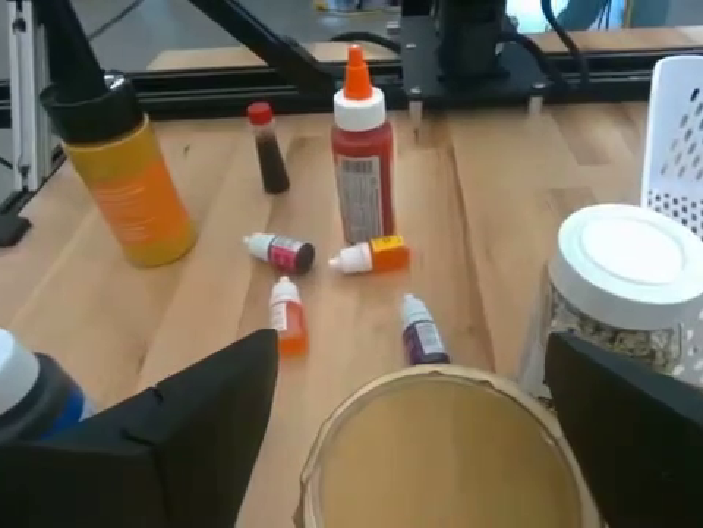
In this picture, how far from the camera is point <614, 445> in mm? A rough figure will do. Tell me briefly. -> Looks like 78 millimeters.
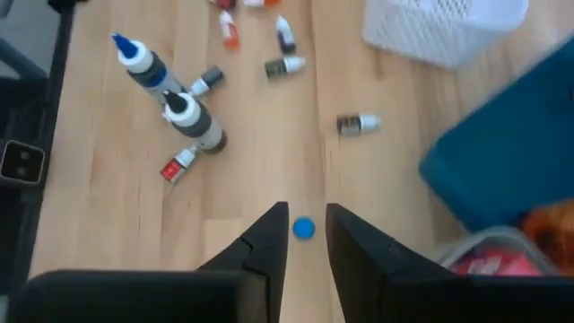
In this picture, how far from the camera is point <117, 116> in mm? A rough figure will do. Tell me briefly. -> Looks like 364 millimeters.
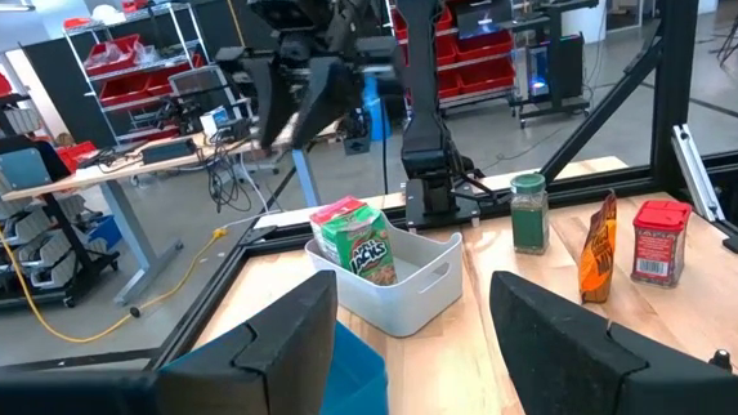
In this picture, how far from the camera is point <141, 22> in mm? A rough figure will do. Tell me briefly. -> Looks like 4231 millimeters.
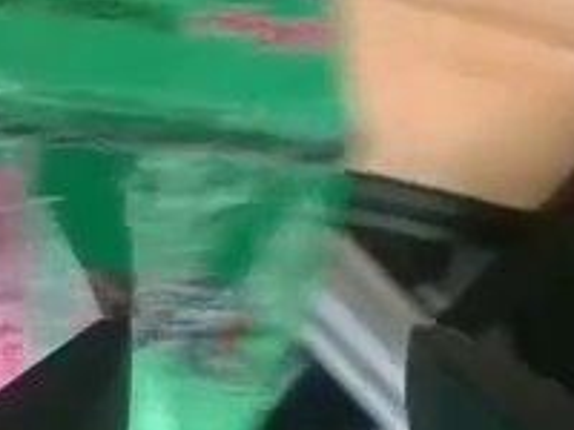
In this picture, how far from the camera is point <190, 402> in mm? A rough figure will do. Tell me briefly. -> Looks like 115 millimeters.
